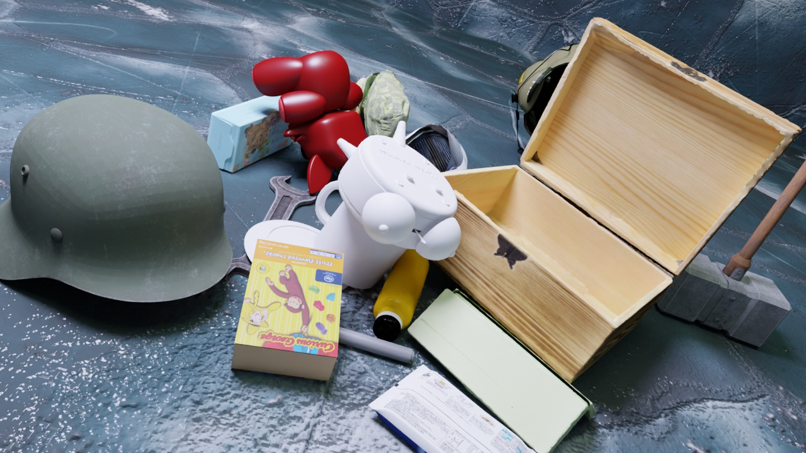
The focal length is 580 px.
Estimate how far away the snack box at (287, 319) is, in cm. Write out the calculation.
Edges: (299, 246), (282, 374)
Real size ~ 12.4 cm
Size in the image = sqrt((299 - 282)**2 + (374 - 246)**2) = 129 px
Distance = focal length * real size / size in the image = 580 * 12.4 / 129 = 55.8 cm
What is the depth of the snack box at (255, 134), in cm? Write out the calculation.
Edges: (211, 149), (288, 124)
Real size ~ 12.2 cm
Size in the image = sqrt((288 - 211)**2 + (149 - 124)**2) = 81 px
Distance = focal length * real size / size in the image = 580 * 12.2 / 81 = 87.4 cm
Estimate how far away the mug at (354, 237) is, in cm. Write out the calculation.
Edges: (316, 197), (388, 270)
Real size ~ 11.9 cm
Size in the image = sqrt((388 - 316)**2 + (270 - 197)**2) = 103 px
Distance = focal length * real size / size in the image = 580 * 11.9 / 103 = 67.0 cm
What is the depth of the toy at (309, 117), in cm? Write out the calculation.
Edges: (263, 60), (326, 184)
Real size ~ 20.6 cm
Size in the image = sqrt((326 - 263)**2 + (184 - 60)**2) = 139 px
Distance = focal length * real size / size in the image = 580 * 20.6 / 139 = 86.0 cm
